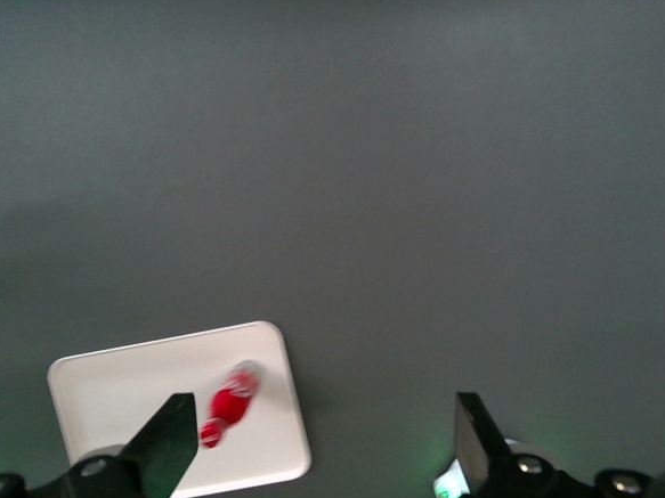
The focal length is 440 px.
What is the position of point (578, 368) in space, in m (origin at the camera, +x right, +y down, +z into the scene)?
(0.392, 0.191, 0.680)

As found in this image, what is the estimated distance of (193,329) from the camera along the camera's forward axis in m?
0.690

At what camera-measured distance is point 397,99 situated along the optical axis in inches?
24.43

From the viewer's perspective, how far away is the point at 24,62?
62.9 centimetres

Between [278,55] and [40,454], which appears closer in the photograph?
[278,55]

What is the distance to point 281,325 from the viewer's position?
26.94 inches

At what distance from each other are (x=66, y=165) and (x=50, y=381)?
1.128ft

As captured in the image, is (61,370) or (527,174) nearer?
(527,174)

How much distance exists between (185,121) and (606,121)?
60.6cm

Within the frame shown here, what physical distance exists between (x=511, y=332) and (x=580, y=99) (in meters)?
0.357

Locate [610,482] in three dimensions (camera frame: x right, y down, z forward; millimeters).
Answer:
(56, 47, 85)

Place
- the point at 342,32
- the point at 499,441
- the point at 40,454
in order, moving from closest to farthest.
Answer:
the point at 499,441
the point at 342,32
the point at 40,454

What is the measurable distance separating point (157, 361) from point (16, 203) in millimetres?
316

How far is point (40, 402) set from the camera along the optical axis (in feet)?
2.353

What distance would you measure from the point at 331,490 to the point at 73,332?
488mm

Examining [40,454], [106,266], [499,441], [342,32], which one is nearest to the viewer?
[499,441]

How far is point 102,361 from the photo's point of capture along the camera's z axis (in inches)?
27.71

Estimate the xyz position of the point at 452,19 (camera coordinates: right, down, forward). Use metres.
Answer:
(0.166, -0.318, 0.600)

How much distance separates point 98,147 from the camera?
646 mm

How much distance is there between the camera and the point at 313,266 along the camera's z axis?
26.21 inches

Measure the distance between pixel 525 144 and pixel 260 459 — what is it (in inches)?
25.41

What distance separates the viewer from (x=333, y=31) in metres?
0.608
